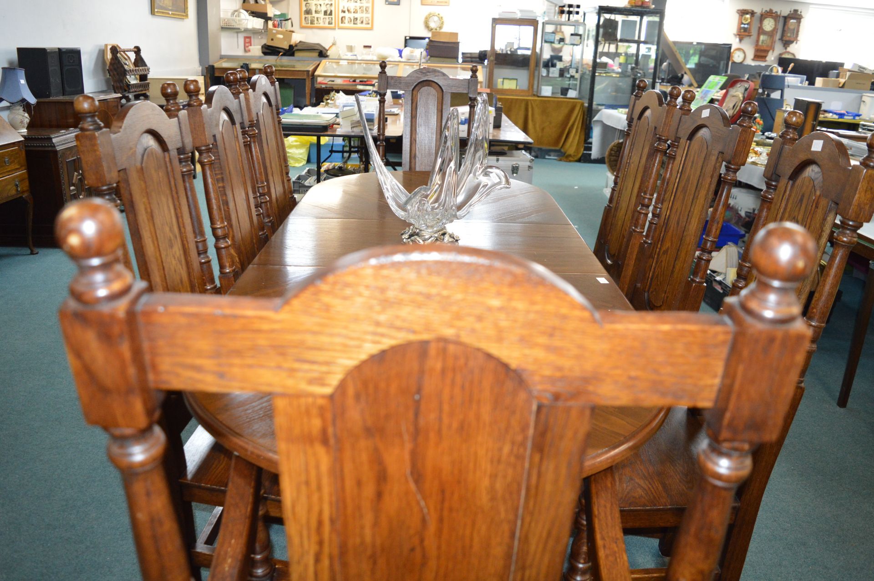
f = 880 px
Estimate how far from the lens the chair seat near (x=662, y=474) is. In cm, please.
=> 167.0
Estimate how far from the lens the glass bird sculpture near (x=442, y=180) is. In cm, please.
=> 209.8
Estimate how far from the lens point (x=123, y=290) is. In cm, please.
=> 98.0
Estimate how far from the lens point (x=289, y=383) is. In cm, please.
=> 100.2
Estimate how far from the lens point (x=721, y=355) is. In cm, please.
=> 100.3
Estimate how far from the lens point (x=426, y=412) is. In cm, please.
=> 101.3
